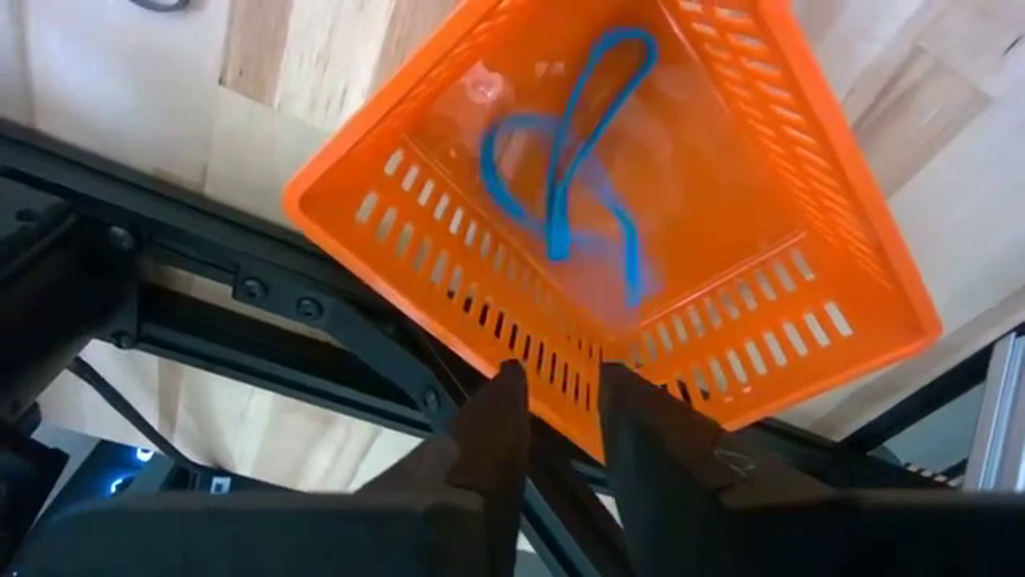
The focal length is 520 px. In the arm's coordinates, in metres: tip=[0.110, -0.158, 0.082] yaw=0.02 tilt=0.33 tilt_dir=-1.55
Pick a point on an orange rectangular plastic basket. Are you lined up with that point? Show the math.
Orange rectangular plastic basket: pixel (788, 306)
Going straight down, the gripper lands at: (546, 182)
Offset right in the picture ≈ 0.086 m
Offset up in the picture ≈ -0.035 m
Picture right, in the arm's axes = (cos(yaw), sin(yaw)) = (cos(0.02), sin(0.02)) = (1.000, 0.020)
Picture up, in the arm's axes = (-sin(yaw), cos(yaw)) = (-0.020, 1.000)
Move = offset right × picture right + offset up × picture up = 0.086 × (1.000, 0.020) + (-0.035) × (-0.020, 1.000) = (0.087, -0.033) m
Target = tip + move = (0.110, -0.158) + (0.087, -0.033) = (0.197, -0.191) m
Distance to move = √(0.087² + (-0.033)²) = 0.093 m
Lined up (within 0.02 m)? 0.093 ≥ 0.02, so no
